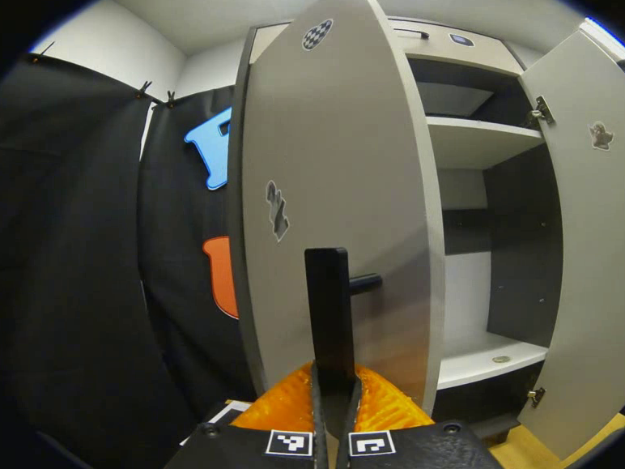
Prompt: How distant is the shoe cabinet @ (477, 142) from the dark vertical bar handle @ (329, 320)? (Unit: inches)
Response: I'd say 16.7 in.

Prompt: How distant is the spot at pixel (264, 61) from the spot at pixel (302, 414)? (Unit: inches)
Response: I'd say 15.6 in.

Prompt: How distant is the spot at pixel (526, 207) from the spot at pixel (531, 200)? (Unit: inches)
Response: I'd say 0.9 in.

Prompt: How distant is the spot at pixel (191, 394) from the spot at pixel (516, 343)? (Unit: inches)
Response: I'd say 44.2 in.

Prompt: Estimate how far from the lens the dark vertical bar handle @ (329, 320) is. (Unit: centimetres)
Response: 11.4 cm from the camera.

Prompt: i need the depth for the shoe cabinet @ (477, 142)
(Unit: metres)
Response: Depth: 0.350 m.

